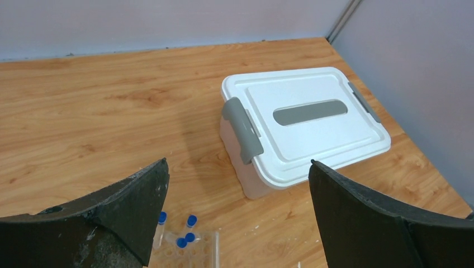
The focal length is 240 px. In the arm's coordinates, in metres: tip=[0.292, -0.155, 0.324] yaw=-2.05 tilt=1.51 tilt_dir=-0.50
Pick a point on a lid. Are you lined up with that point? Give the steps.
Lid: pixel (308, 114)
Going straight down, the gripper lands at: (188, 252)
Error right in the image ≈ 0.167 m
Error up in the image ≈ 0.204 m
Image right, in the arm's axes = (cos(yaw), sin(yaw)) = (cos(-2.05), sin(-2.05)) = (-0.461, -0.887)
Image up, in the arm's axes = (-sin(yaw), cos(yaw)) = (0.887, -0.461)
Move = error right · image right + error up · image up = 0.167 · (-0.461, -0.887) + 0.204 · (0.887, -0.461) = (0.104, -0.242) m
New position = tip + move = (0.292, -0.155) + (0.104, -0.242) = (0.396, -0.397) m
Distance to move = √(0.104² + (-0.242)²) = 0.263 m
Lined up (within 0.02 m)? 0.263 ≥ 0.02, so no
